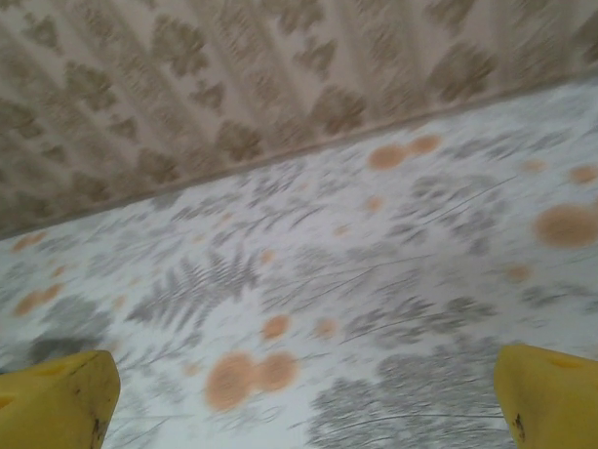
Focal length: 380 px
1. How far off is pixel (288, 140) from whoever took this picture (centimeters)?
50.0 centimeters.
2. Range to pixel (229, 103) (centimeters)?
47.1 centimeters.
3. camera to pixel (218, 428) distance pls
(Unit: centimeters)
28.3 centimeters.
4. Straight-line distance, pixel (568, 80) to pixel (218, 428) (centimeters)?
45.9 centimeters.
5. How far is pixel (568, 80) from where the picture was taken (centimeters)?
38.0 centimeters.
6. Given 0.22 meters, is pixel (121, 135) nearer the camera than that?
No.
